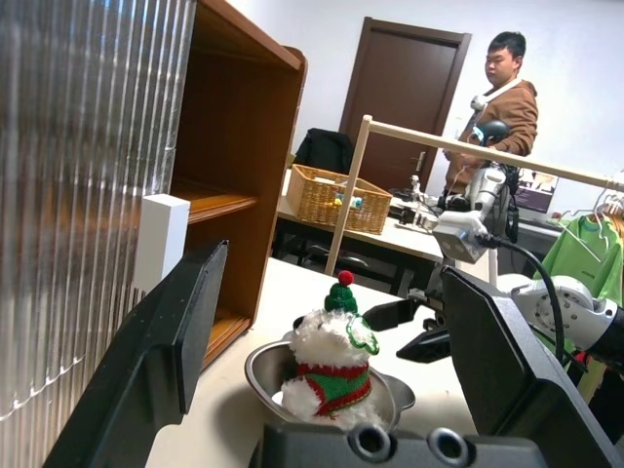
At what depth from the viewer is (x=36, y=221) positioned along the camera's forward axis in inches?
6.39

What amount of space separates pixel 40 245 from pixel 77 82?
0.239 ft

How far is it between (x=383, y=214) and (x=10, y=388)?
1.04 metres

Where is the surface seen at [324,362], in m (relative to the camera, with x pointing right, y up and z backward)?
(0.010, -0.110, -0.334)

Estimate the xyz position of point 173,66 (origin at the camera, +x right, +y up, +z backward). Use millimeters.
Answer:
(-79, 97, -216)

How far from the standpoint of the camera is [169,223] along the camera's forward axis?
222 millimetres

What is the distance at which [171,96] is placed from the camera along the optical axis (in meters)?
0.22

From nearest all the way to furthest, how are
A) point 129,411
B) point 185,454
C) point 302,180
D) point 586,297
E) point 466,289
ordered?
point 129,411 < point 466,289 < point 185,454 < point 586,297 < point 302,180

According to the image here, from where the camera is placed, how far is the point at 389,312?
0.44 m

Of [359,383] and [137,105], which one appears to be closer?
[137,105]

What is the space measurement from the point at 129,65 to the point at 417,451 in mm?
203

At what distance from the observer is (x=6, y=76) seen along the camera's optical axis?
13.4cm

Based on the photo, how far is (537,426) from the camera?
0.07 metres

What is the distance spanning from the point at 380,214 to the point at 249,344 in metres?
0.77

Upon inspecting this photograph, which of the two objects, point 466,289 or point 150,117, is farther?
point 150,117

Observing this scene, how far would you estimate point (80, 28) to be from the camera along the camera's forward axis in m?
0.15

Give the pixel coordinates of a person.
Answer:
(497, 108)

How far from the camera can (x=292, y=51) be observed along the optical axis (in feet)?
1.20
